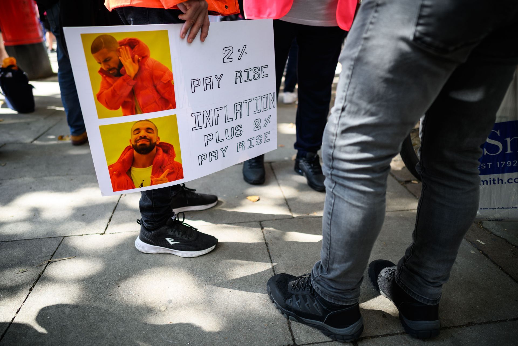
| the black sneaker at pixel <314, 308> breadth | 0.1 m |
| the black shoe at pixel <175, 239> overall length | 0.3 m |
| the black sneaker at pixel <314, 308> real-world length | 0.3 m |
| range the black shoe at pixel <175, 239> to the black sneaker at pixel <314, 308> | 0.6 m |
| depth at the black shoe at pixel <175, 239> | 1.7 m |
